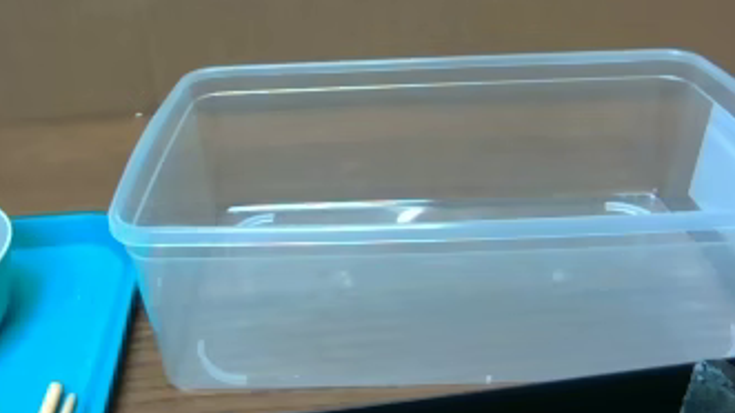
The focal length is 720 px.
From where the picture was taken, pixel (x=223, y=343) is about 33.4 cm away.
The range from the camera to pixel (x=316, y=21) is 59.2 cm.
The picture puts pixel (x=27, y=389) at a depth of 35.0 cm.
